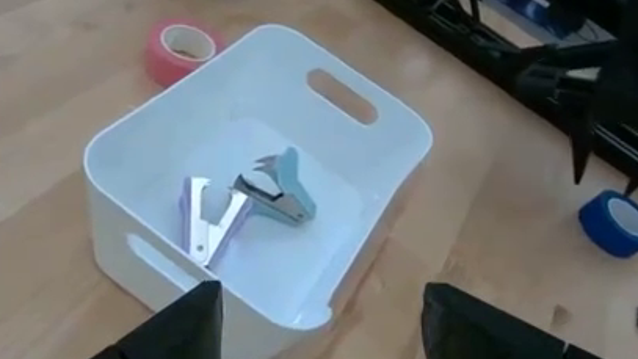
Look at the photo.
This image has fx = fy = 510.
Operator: Along the approach direction, how far is the stapler remover at (261, 199) past the fingertips, in centimetres?
Robot: 21.8 cm.
Operator: What side-to-side motion aligns the claw with the stapler remover at (261, 199), in centimetres?
Robot: 1.8 cm left.
